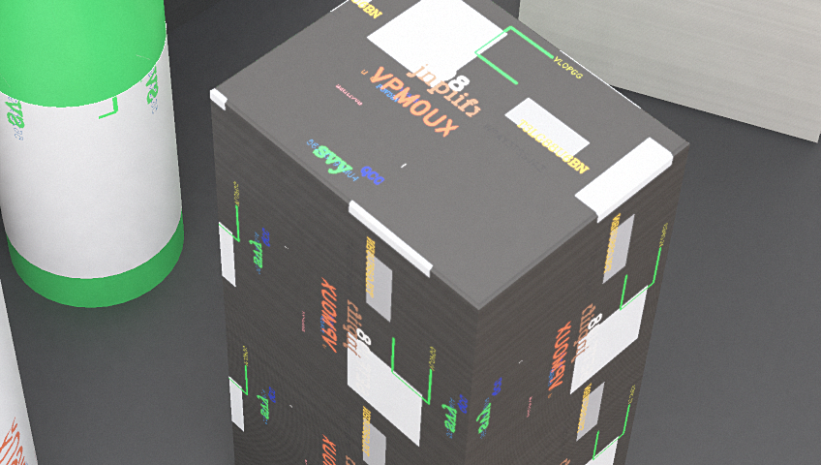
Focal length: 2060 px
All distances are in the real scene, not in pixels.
The vector from the spot at pixel <623, 454> to the spot at pixel <568, 357> has a length of 8 cm.
Of the two, the spot at pixel <194, 2> and the spot at pixel <623, 454>, the one nearest the camera is the spot at pixel <623, 454>.
Relative to the camera, the spot at pixel <443, 158> sits at a depth of 46 cm.
Between the spot at pixel <444, 108> and the spot at pixel <747, 454>, the nearer to the camera turns out to be the spot at pixel <444, 108>.
